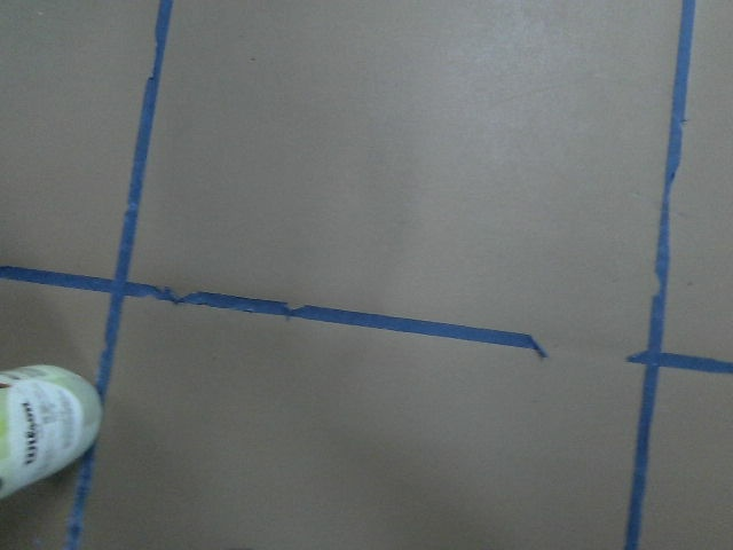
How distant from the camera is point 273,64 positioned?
40.6 cm

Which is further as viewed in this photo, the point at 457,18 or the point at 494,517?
the point at 457,18

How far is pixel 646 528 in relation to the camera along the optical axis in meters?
0.38

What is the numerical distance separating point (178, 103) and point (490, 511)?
381mm

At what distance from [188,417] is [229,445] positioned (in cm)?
3.6

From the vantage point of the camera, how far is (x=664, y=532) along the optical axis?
14.72 inches

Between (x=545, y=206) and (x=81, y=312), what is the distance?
1.162ft

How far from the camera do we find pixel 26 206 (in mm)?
401

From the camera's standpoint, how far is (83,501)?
38.3 centimetres

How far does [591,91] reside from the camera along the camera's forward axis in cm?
40.0

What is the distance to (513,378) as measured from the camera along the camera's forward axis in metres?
0.39

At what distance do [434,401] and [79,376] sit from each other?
0.26 metres

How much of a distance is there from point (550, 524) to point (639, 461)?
0.08 m

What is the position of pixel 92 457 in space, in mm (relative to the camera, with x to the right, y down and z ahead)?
(-201, 134, 385)

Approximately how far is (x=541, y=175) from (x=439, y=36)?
0.435 feet

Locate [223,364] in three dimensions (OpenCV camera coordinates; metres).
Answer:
(-0.106, 0.067, 0.390)

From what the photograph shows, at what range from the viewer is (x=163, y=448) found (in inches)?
15.17

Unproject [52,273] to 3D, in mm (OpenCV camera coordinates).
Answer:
(-237, 0, 397)

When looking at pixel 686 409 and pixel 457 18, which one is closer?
pixel 686 409

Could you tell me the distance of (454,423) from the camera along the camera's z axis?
0.38 meters
